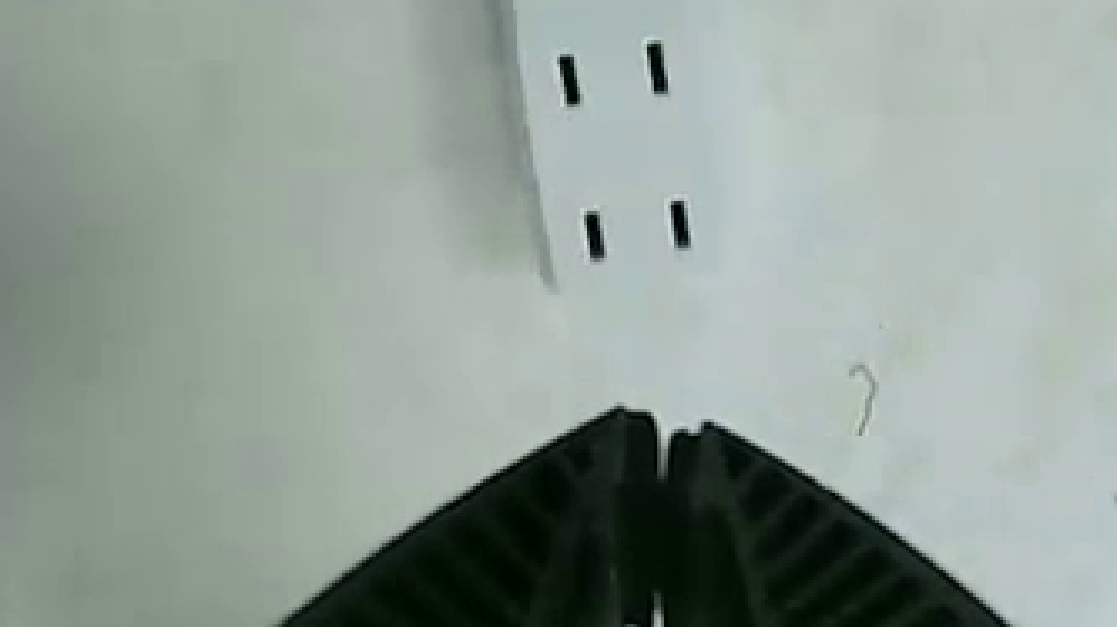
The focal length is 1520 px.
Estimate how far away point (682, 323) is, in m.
0.248
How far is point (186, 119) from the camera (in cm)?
23.9
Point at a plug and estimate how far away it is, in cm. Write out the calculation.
Location: (608, 31)
Edges: (520, 96), (712, 64)
Size in pixels = √((712 − 520)² + (96 − 64)²) = 195 px
Actual size ≈ 3.0 cm
Distance = focal length × actual size / size in pixels = 1520 × 3.0 / 195 = 23.4 cm
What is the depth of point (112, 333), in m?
0.248
